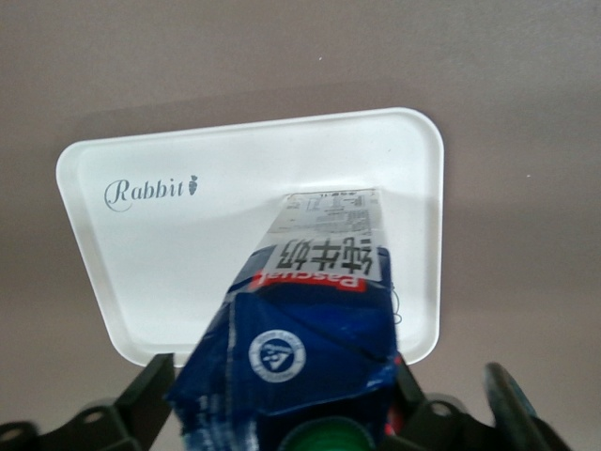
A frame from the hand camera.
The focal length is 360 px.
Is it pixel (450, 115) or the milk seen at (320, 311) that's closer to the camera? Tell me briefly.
The milk seen at (320, 311).

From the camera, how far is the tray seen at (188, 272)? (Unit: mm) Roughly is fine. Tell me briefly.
Depth: 321 millimetres.

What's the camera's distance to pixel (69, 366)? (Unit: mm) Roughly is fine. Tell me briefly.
Depth: 380 millimetres.

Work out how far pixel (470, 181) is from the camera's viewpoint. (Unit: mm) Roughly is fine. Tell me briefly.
Pixel (470, 181) sits about 271 millimetres away.

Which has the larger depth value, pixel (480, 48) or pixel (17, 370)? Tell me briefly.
Probably pixel (17, 370).

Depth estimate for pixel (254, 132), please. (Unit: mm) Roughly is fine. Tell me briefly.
About 272 millimetres.

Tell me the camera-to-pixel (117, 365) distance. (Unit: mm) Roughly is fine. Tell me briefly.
371 millimetres.

